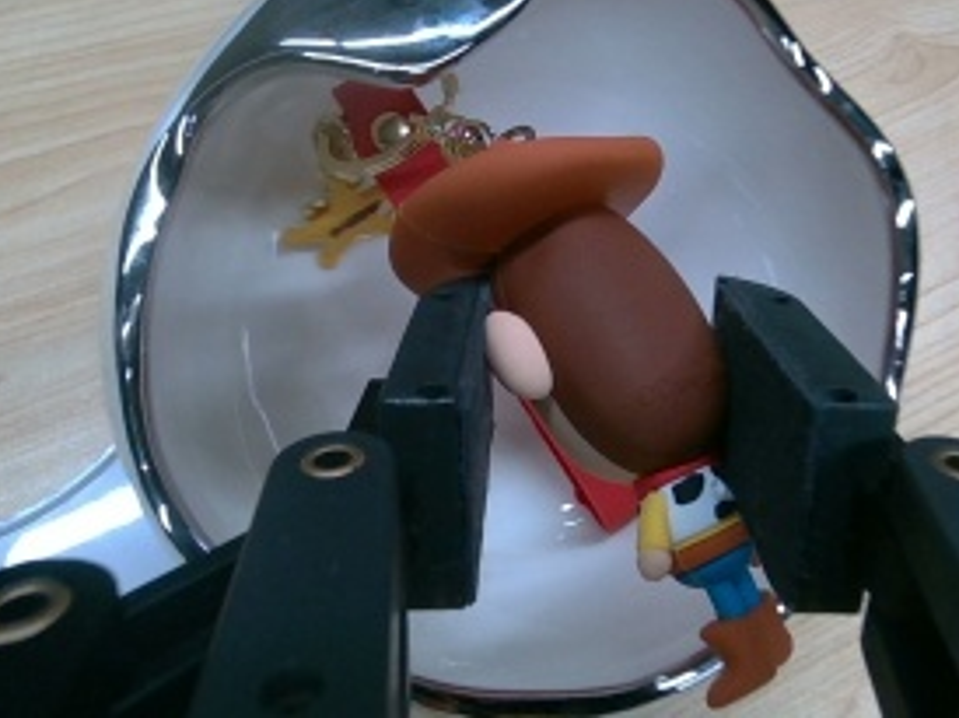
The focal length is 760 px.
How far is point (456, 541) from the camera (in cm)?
7.7
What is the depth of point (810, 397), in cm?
7.4
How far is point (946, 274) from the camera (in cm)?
23.0
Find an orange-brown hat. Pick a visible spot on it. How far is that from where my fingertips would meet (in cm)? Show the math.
Where the fingertips would meet: pixel (593, 348), depth ≈ 11.4 cm
Orange-brown hat: pixel (526, 183), depth ≈ 10.2 cm
Forward = object depth − fingertip depth = 10.2 − 11.4 = -1.2 cm
Right of the fingertips ≈ -1.0 cm
Down from the fingertips ≈ -2.3 cm
Distance = √(forward² + right² + down²) = √((-1.2)² + (-1.0)² + (-2.3)²) = 2.8 cm
